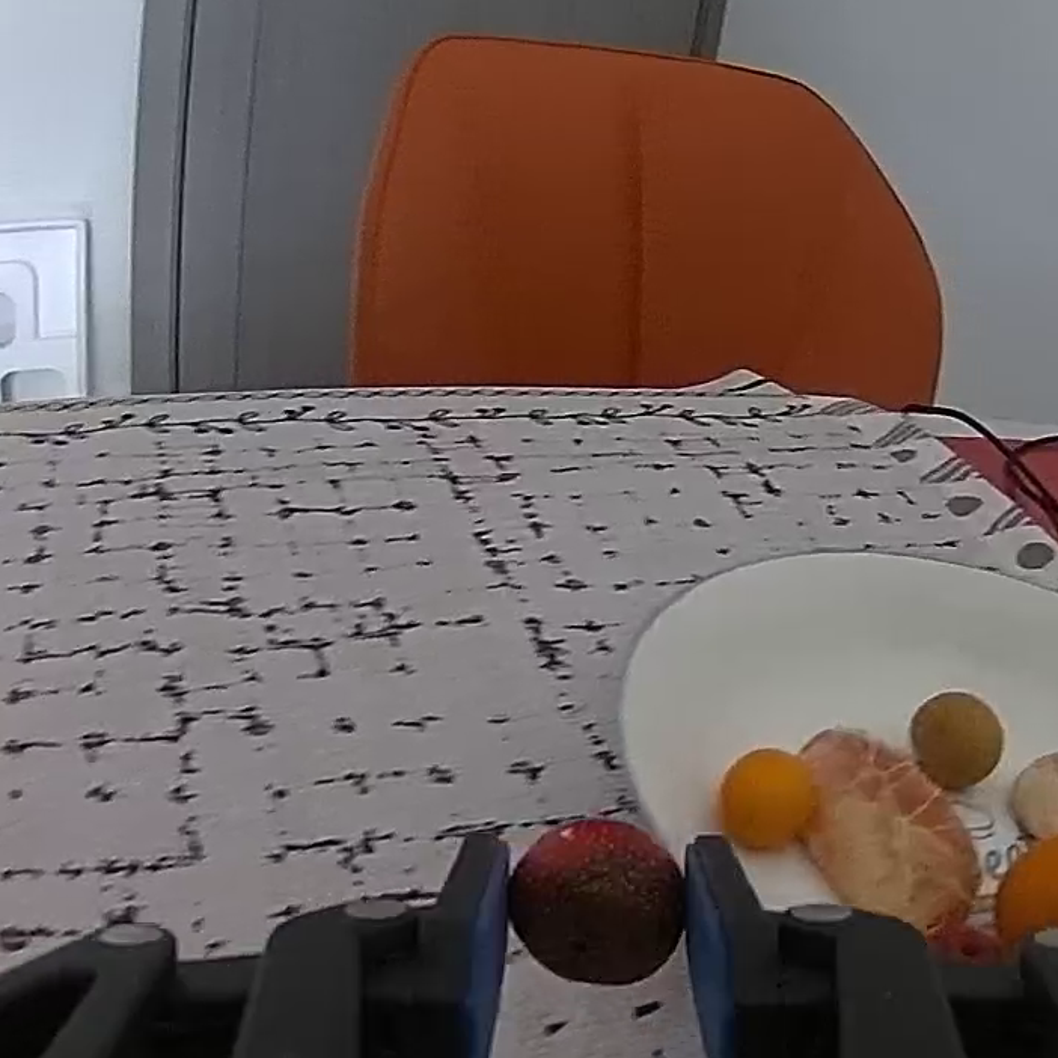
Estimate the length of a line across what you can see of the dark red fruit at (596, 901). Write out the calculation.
Real size ≈ 2.1 cm
Edges: (596, 820), (596, 983)
Apparent size = 983 − 820 = 163 px
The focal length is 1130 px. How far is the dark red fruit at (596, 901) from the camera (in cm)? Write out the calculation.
Depth = focal length × real size ÷ apparent size = 1130 × 2.1 ÷ 163 = 14.6 cm
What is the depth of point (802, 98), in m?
0.83
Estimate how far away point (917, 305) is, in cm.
83.1
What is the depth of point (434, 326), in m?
0.67
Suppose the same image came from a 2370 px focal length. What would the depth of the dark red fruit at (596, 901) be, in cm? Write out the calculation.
Depth = focal length × real size ÷ apparent size = 2370 × 2.1 ÷ 163 = 30.5 cm
